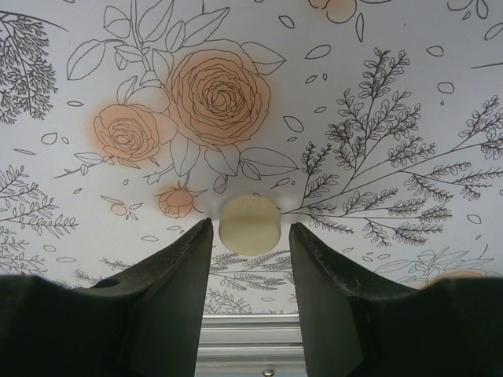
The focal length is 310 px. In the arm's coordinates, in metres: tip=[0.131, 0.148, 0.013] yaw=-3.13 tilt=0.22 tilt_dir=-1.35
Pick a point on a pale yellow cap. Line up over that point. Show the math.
Pale yellow cap: at (250, 219)
Spot straight below the gripper: (249, 226)
Offset right in the image ≈ 0.001 m
Offset up in the image ≈ 0.008 m
Image right, in the arm's axes = (cos(yaw), sin(yaw)) = (cos(-3.13), sin(-3.13)) = (-1.000, -0.012)
Image up, in the arm's axes = (-sin(yaw), cos(yaw)) = (0.012, -1.000)
Move = offset right * image right + offset up * image up = 0.001 * (-1.000, -0.012) + 0.008 * (0.012, -1.000) = (-0.001, -0.008) m
Target = tip + move = (0.131, 0.148) + (-0.001, -0.008) = (0.130, 0.140) m
Length of the move = sqrt((-0.001)^2 + (-0.008)^2) = 0.008 m
Lined up before moving (within 0.02 m)? 0.008 < 0.02, so yes
